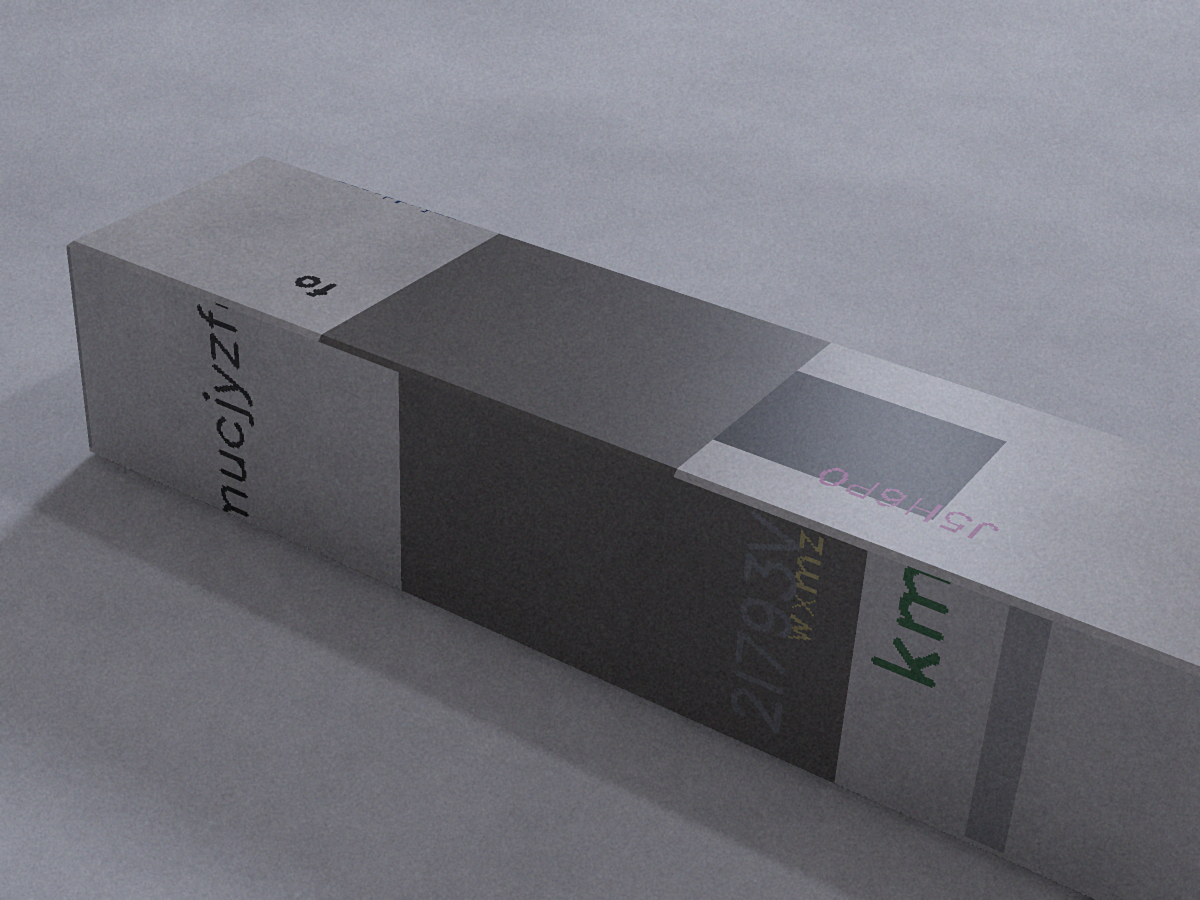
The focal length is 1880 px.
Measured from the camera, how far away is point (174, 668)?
0.844 feet

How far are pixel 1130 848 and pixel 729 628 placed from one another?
2.18 inches

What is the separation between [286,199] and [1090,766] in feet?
0.505

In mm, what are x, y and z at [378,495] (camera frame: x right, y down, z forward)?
(-32, 6, 268)

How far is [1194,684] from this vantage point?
0.206m

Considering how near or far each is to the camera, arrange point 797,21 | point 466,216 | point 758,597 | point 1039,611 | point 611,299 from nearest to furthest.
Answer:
1. point 1039,611
2. point 758,597
3. point 611,299
4. point 466,216
5. point 797,21

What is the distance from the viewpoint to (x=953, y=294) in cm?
36.6

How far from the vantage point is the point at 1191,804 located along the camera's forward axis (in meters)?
0.213

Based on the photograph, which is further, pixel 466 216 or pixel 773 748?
pixel 466 216

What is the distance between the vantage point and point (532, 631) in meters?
0.262

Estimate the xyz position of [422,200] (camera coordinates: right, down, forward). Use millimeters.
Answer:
(-37, -52, 393)

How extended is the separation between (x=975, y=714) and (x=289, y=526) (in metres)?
0.110

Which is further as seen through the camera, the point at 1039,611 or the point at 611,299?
the point at 611,299

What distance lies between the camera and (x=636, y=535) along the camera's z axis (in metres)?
0.243

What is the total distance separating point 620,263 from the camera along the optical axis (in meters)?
0.371

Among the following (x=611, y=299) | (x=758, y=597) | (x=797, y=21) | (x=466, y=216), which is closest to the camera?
(x=758, y=597)

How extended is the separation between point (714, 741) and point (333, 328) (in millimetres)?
78

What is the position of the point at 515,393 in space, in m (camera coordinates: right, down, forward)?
(-0.011, -0.007, 0.250)

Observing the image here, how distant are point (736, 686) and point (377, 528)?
0.060 metres

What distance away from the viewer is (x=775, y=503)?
0.753 ft

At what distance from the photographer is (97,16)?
0.480 meters

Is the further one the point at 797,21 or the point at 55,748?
the point at 797,21
